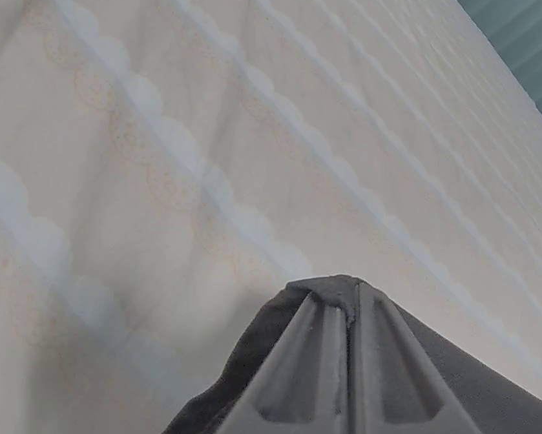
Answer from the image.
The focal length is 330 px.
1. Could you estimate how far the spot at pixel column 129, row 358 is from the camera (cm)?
12.8 centimetres from the camera.
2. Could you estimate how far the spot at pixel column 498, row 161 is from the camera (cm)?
40.9 centimetres from the camera.
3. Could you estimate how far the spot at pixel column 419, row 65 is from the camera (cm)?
37.2 centimetres from the camera.
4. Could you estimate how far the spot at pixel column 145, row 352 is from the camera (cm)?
13.2 centimetres from the camera.
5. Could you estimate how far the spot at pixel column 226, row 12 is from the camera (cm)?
21.1 centimetres from the camera.
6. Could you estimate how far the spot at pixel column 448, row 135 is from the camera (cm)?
34.0 centimetres from the camera.
